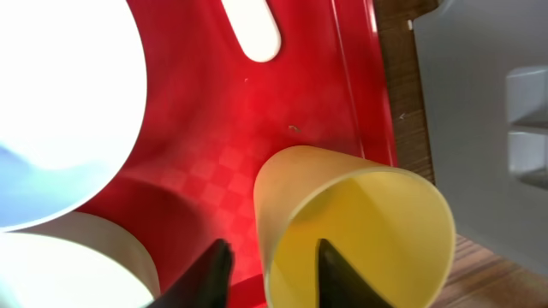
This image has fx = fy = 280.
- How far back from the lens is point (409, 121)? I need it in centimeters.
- 18.9 cm
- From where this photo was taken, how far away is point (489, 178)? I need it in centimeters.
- 16.3 cm
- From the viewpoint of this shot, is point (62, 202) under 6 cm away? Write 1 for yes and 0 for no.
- 0
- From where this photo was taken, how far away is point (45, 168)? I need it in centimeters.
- 14.1 cm
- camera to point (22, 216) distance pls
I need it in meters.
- 0.110 m
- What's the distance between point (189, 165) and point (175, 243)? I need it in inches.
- 2.0 in
